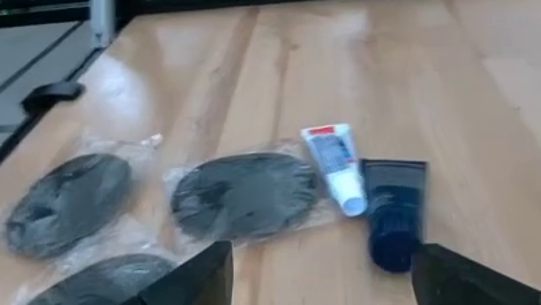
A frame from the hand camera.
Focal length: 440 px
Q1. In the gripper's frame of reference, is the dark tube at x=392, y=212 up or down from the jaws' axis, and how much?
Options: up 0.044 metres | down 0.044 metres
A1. down 0.044 metres

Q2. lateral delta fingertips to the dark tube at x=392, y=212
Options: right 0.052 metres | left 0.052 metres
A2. right 0.052 metres

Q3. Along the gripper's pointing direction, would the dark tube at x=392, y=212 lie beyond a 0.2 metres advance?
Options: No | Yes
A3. No

